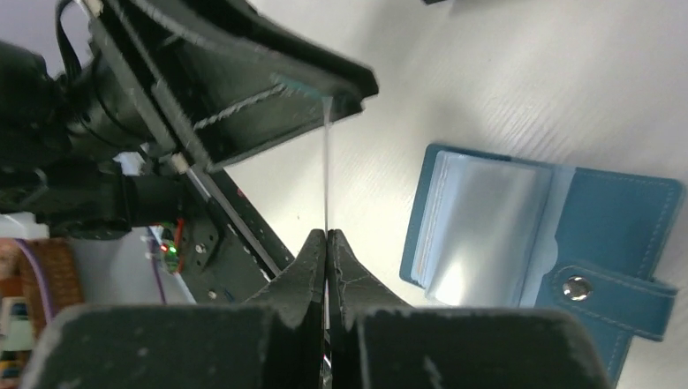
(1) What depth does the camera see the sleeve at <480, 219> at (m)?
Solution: 0.237
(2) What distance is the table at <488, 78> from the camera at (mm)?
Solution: 253
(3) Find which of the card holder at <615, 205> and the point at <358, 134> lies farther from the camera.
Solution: point at <358, 134>
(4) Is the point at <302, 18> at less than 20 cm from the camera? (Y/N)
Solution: N.
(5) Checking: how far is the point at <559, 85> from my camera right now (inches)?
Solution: 9.0
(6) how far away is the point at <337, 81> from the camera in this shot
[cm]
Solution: 16.8
